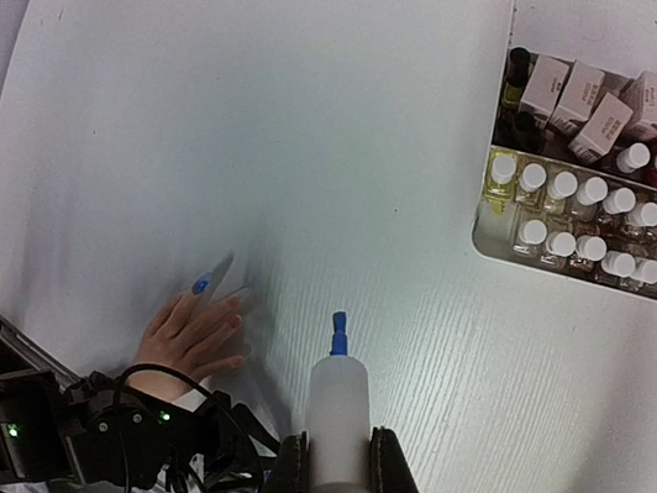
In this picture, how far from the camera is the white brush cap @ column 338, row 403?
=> 9.8cm
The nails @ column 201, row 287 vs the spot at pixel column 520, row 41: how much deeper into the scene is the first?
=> 6.6cm
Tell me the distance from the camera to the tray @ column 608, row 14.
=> 27.1cm
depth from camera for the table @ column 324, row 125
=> 36.8cm
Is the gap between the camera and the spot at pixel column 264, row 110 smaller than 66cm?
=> yes
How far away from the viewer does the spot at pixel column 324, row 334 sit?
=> 37.4cm
